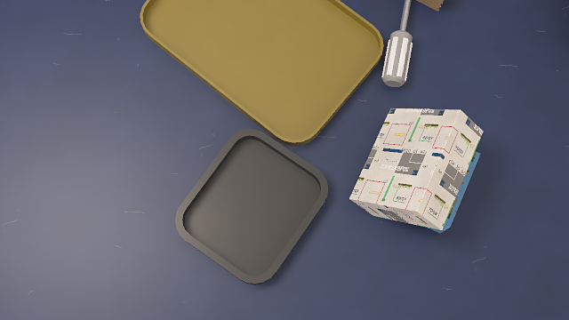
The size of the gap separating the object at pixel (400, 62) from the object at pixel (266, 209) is 0.124 m.
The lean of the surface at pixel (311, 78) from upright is 90°.
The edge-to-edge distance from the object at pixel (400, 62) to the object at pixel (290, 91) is 0.004 m.
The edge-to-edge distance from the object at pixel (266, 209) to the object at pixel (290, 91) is 0.005 m.
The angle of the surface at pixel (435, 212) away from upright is 49°.
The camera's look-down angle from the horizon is 76°.
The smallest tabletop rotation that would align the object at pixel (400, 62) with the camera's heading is 13°.
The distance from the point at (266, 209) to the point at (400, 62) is 0.215 m.
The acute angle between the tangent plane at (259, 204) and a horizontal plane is 0°.
